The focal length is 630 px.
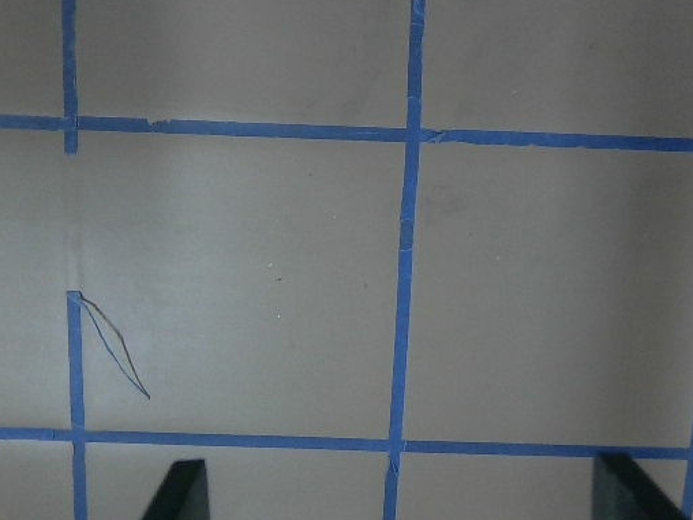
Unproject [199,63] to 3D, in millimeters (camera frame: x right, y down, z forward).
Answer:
(-104, -139, 444)

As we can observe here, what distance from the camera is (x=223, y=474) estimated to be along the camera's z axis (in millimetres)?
504

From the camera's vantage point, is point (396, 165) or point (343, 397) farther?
point (343, 397)

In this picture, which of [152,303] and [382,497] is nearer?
[152,303]

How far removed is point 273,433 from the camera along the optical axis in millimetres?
498

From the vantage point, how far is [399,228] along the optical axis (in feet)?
1.533

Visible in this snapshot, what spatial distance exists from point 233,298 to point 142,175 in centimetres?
11.2

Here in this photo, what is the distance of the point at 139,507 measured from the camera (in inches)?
20.06

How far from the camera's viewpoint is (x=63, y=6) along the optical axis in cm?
43.6

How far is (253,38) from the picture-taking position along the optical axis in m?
0.441

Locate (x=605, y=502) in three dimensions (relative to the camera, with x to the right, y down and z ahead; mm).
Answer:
(57, 53, 139)

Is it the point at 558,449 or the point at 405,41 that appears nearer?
the point at 405,41

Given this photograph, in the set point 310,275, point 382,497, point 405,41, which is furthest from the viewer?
point 382,497

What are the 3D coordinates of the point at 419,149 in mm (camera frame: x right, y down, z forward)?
(53, -81, 456)

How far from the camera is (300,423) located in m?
0.496

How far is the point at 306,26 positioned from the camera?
439 millimetres

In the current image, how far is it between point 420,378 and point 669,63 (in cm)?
29.4

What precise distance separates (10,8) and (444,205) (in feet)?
1.106

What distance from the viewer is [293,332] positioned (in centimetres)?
48.2

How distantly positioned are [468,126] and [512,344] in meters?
0.169

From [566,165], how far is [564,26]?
99 mm

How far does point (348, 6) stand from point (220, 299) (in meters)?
0.233

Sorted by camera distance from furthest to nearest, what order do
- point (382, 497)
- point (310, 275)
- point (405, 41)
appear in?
point (382, 497) → point (310, 275) → point (405, 41)
